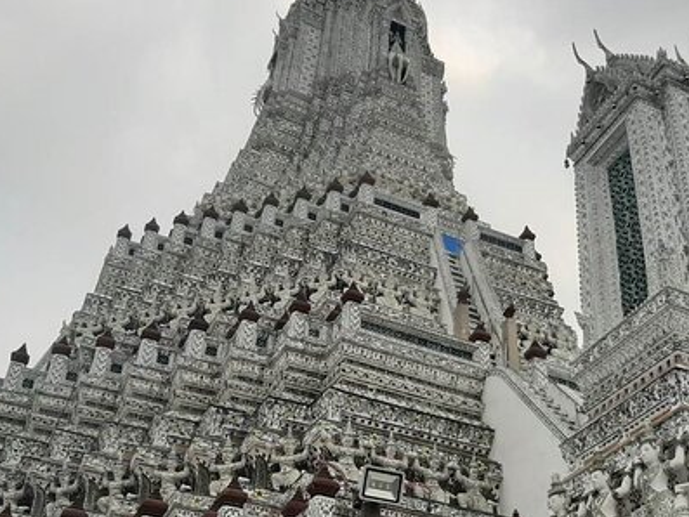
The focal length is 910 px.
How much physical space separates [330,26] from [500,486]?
113ft

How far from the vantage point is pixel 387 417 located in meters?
16.0

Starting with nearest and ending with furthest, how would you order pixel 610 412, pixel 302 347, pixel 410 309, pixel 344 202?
pixel 610 412
pixel 302 347
pixel 410 309
pixel 344 202

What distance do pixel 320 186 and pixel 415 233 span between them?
6253 mm

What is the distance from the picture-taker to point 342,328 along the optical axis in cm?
1780

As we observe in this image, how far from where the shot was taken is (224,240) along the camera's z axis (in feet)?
97.7

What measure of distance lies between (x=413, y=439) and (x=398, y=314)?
5.41 metres

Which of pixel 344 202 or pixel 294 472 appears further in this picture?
pixel 344 202

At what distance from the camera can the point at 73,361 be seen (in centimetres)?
2374

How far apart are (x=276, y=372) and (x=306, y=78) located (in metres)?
29.0

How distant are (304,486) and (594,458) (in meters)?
4.08

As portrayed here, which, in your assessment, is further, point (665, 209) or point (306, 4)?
point (306, 4)

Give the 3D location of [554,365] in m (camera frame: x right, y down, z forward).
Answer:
(4.59, 2.33, 19.74)

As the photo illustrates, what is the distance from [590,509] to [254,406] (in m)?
8.62

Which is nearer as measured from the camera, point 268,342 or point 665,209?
point 665,209

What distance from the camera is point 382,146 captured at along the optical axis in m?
34.4

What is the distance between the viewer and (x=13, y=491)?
17.1m

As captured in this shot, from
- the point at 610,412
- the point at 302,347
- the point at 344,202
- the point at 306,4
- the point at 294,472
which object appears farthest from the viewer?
the point at 306,4

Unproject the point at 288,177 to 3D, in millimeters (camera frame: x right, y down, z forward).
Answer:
(-2278, -3302, 37673)

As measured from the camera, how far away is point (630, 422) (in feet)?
35.8

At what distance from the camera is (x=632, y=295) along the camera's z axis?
1301 centimetres

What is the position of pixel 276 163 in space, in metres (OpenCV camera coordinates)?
(-2.86, -3.98, 38.81)

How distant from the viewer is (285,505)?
474 inches
